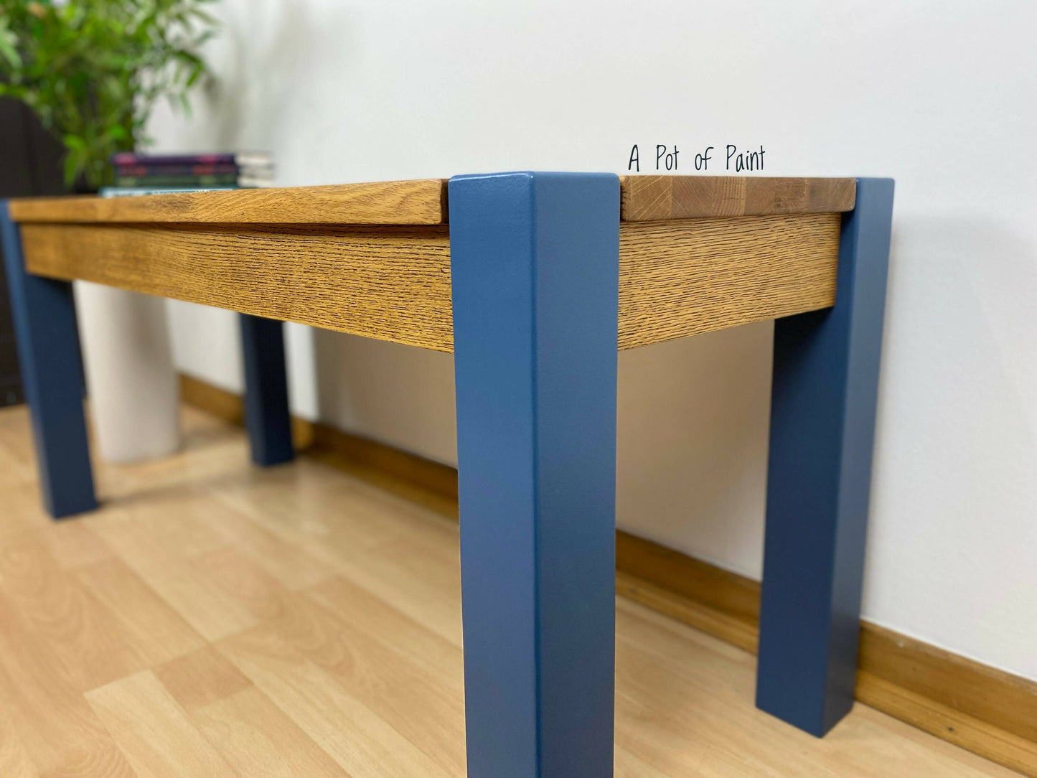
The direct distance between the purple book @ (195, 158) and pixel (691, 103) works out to 70 cm.
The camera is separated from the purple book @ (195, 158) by 160 cm.
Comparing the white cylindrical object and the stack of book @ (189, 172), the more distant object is the white cylindrical object.
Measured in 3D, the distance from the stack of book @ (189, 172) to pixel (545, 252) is 87 cm.
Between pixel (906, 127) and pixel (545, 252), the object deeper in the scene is pixel (906, 127).
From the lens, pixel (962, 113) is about 113 cm away.
